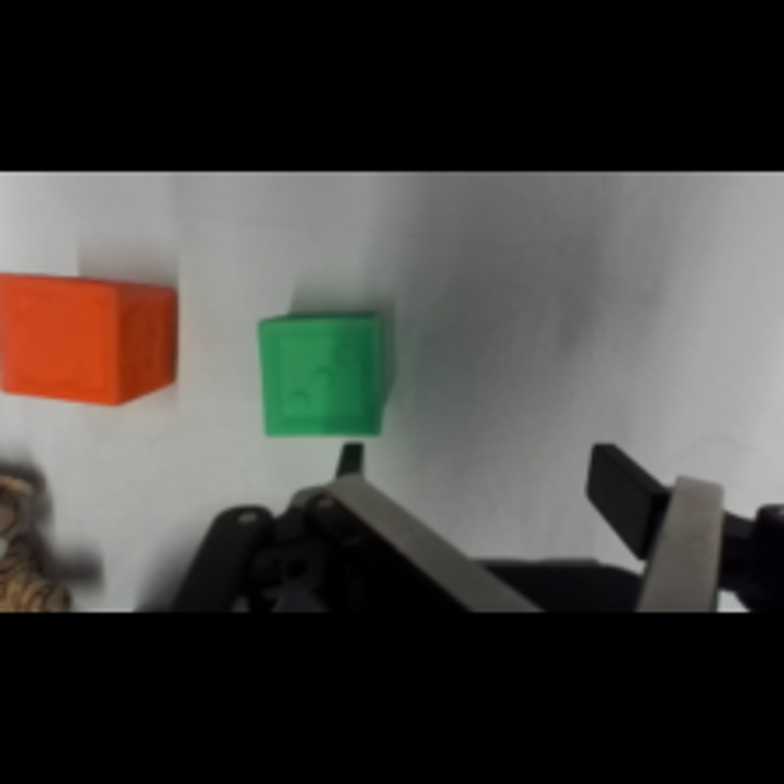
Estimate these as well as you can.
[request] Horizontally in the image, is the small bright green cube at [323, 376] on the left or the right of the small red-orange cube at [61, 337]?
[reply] Right.
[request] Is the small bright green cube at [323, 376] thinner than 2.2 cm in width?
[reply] Nope.
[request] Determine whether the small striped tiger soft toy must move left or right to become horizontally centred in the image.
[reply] Right.
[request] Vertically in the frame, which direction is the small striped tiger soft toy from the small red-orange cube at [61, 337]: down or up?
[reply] Down.
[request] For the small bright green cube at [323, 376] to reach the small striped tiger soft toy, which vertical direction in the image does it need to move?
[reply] Down.
